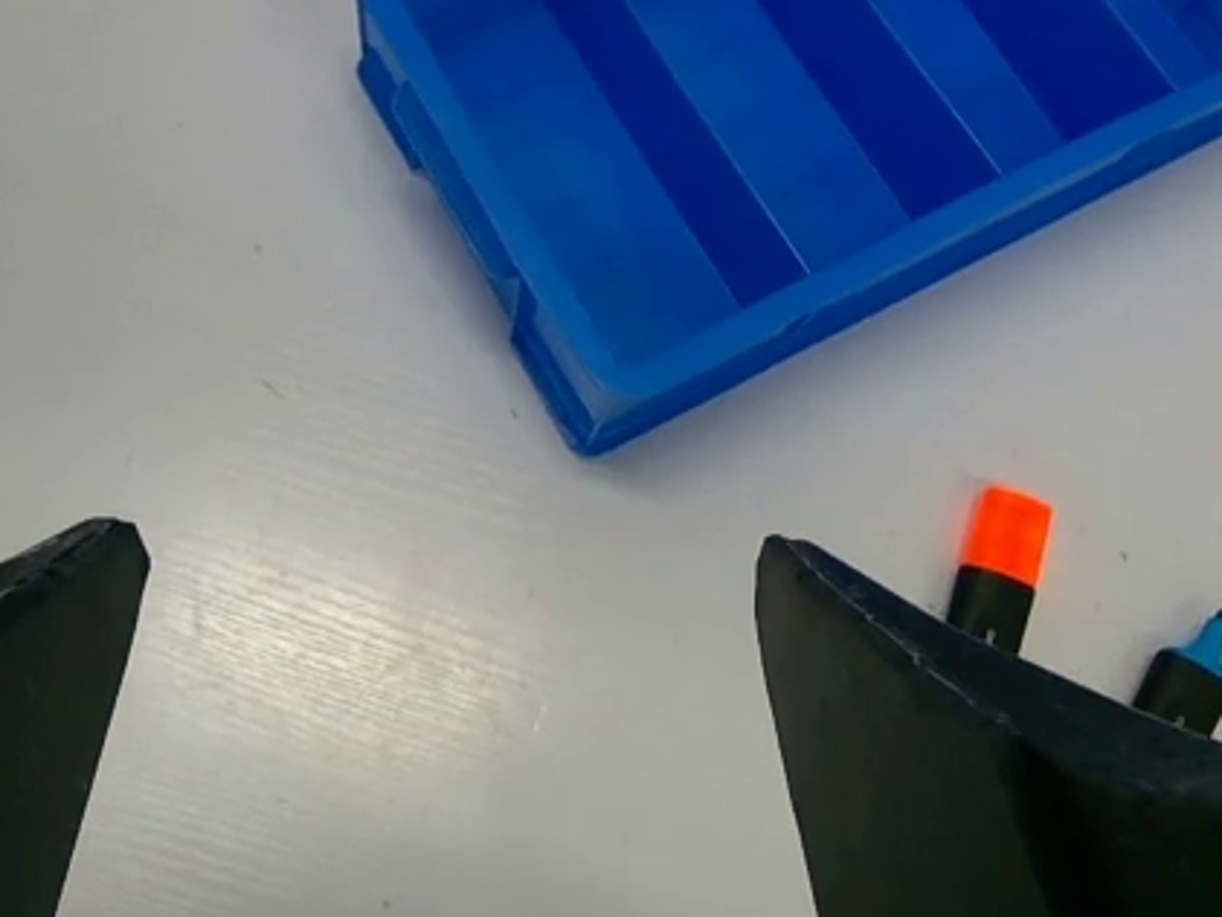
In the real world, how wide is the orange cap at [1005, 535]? Maybe 1.0 inches.
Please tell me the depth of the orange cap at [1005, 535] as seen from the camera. Looks like 16.0 inches.
